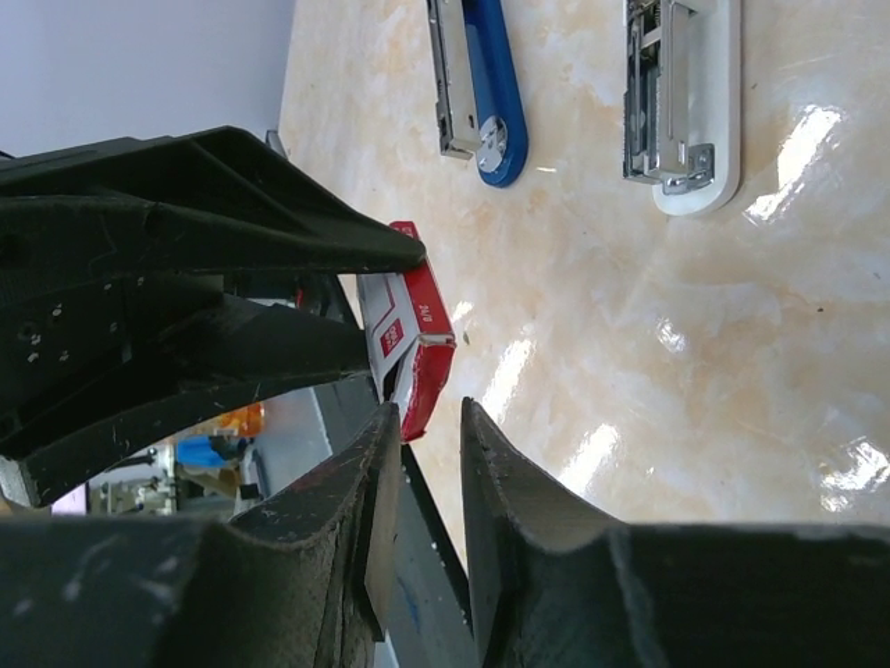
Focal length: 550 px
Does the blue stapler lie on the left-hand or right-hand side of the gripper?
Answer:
Right
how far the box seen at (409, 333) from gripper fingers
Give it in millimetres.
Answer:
About 24 millimetres
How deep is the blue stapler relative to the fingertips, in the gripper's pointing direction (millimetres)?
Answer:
About 194 millimetres
